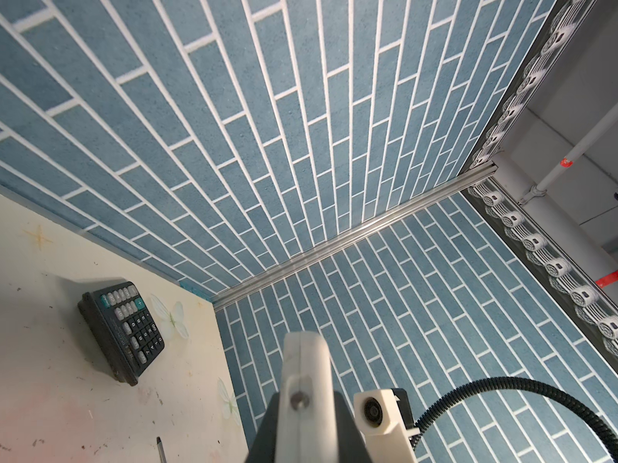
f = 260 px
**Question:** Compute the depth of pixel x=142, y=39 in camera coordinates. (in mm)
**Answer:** 282 mm

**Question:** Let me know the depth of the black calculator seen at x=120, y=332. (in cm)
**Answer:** 33.2 cm

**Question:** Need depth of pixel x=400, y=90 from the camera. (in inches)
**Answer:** 18.5 in

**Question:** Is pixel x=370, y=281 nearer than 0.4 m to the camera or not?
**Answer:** No

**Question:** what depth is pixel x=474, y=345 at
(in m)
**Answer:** 0.640 m

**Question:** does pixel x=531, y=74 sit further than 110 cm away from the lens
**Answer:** No

